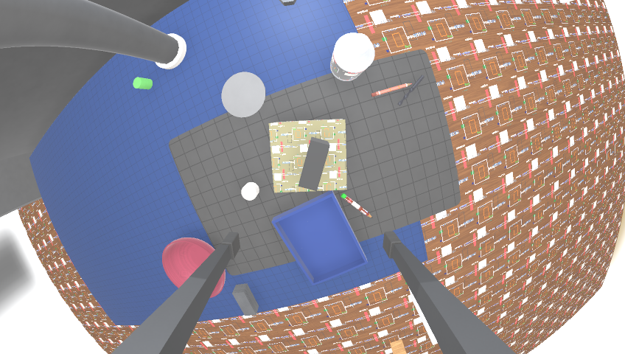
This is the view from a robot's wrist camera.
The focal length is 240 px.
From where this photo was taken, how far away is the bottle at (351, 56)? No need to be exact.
35 cm.

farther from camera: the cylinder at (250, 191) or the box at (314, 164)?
The cylinder.

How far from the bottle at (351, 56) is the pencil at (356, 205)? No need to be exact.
33 cm.

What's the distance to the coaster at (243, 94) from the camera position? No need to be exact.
51 cm.

